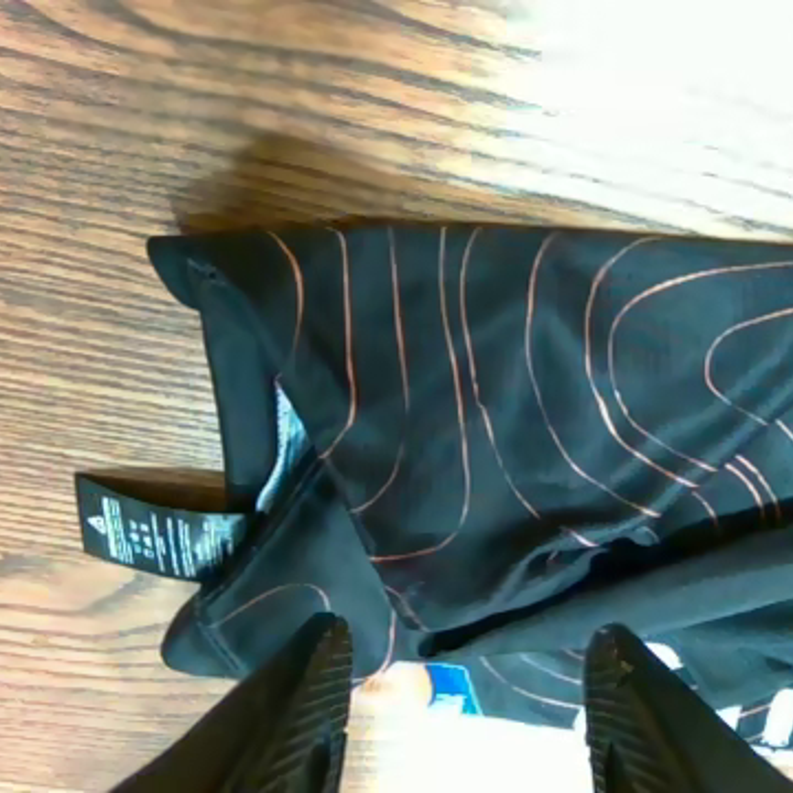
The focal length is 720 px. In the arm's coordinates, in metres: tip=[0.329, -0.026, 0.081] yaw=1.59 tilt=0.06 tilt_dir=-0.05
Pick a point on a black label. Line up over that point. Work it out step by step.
Black label: at (159, 529)
Going straight down, the gripper lands at: (472, 375)
Error right in the image ≈ -0.085 m
Error up in the image ≈ -0.051 m
Image right, in the arm's axes = (cos(yaw), sin(yaw)) = (cos(1.59), sin(1.59)) = (-0.019, 1.000)
Image up, in the arm's axes = (-sin(yaw), cos(yaw)) = (-1.000, -0.019)
Move = error right * image right + error up * image up = -0.085 * (-0.019, 1.000) + (-0.051) * (-1.000, -0.019) = (0.053, -0.084) m
Goal = tip + move = (0.329, -0.026) + (0.053, -0.084) = (0.382, -0.110) m
Length of the move = sqrt(0.053^2 + (-0.084)^2) = 0.099 m
Lined up before moving (within 0.02 m)? 0.099 >= 0.02, so no
